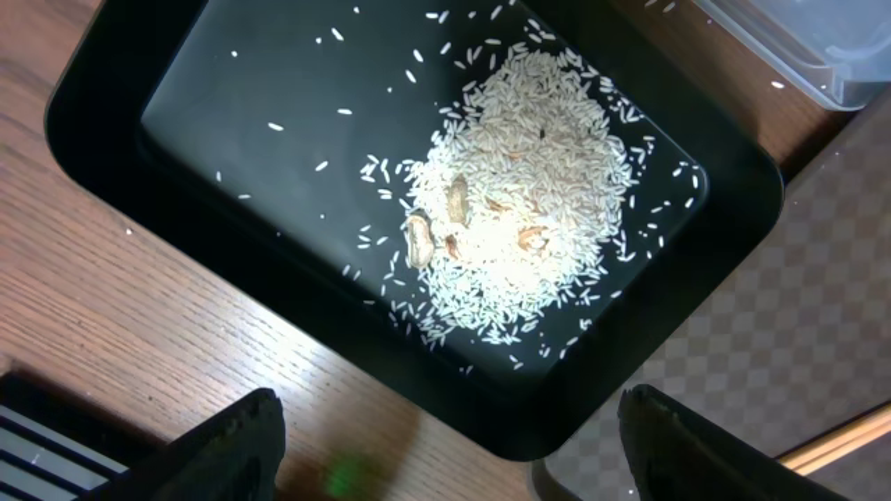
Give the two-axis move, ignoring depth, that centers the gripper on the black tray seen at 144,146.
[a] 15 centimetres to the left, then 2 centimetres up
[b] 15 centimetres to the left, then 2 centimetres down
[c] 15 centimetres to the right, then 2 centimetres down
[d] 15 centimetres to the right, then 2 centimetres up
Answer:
a
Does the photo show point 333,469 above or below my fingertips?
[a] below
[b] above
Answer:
a
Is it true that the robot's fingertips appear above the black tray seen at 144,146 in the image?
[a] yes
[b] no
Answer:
b
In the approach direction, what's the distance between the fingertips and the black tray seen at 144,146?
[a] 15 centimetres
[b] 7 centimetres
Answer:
a
